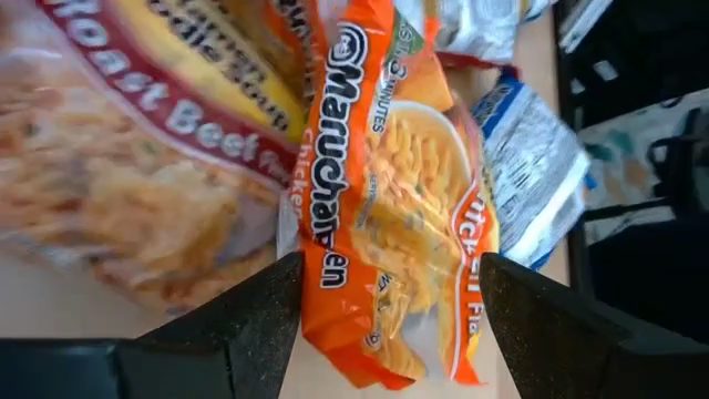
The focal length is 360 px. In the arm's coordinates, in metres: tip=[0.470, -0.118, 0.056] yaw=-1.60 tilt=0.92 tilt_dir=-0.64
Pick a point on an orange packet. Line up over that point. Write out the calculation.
Orange packet: at (393, 211)
Spot straight below the gripper: (390, 265)
Offset right in the picture: about -0.007 m
Offset up in the picture: about 0.013 m
Picture right, in the arm's axes = (cos(yaw), sin(yaw)) = (cos(-1.60), sin(-1.60)) = (-0.029, -1.000)
Picture up, in the arm's axes = (-sin(yaw), cos(yaw)) = (1.000, -0.029)
Move = offset right * picture right + offset up * picture up = -0.007 * (-0.029, -1.000) + 0.013 * (1.000, -0.029) = (0.013, 0.007) m
Goal = tip + move = (0.470, -0.118) + (0.013, 0.007) = (0.483, -0.111) m
Distance to move = sqrt(0.013^2 + 0.007^2) = 0.015 m
Lined up before the move (within 0.02 m)? 0.015 < 0.02, so yes
